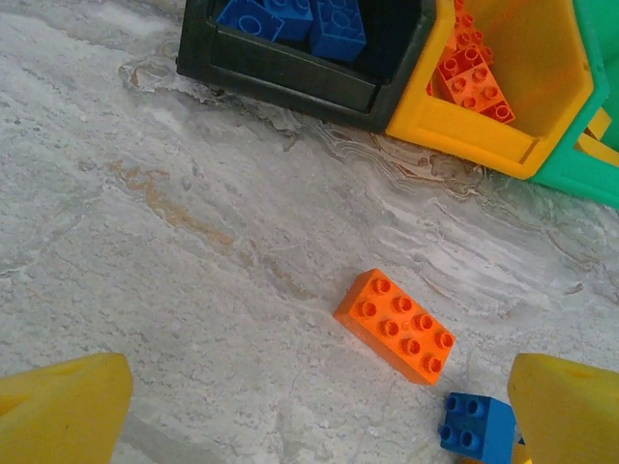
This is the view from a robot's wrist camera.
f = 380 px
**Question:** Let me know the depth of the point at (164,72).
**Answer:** Around 214 mm

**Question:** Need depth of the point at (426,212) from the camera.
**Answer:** Around 259 mm

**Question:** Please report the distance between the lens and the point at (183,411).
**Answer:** Around 171 mm

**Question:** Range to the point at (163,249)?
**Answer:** Around 187 mm

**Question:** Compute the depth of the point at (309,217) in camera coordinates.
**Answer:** Around 224 mm

